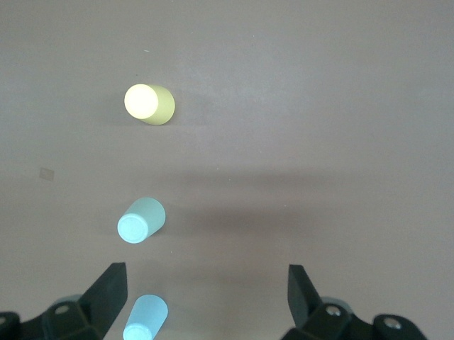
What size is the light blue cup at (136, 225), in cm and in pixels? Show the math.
True span ≈ 9.9 cm
Edge pixels: (123, 239), (159, 202)
Apparent span = √((159 − 123)² + (239 − 202)²) = 52 px
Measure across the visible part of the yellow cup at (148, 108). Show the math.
True span ≈ 6.3 cm
Edge pixels: (147, 122), (151, 85)
Apparent span = √((151 − 147)² + (122 − 85)²) = 37 px
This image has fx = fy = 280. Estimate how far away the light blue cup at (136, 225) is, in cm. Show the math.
Distance = focal length × true span / apparent span = 280 × 9.9 / 52 = 53.3 cm
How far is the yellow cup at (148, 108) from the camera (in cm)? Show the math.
Distance = focal length × true span / apparent span = 280 × 6.3 / 37 = 47.7 cm
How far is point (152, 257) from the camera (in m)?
0.581
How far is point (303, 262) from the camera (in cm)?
56.8
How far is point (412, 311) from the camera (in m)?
0.574
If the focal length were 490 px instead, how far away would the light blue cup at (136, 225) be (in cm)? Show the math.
Distance = focal length × true span / apparent span = 490 × 9.9 / 52 = 93.3 cm
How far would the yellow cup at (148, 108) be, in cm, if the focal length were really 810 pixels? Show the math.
Distance = focal length × true span / apparent span = 810 × 6.3 / 37 = 137.9 cm
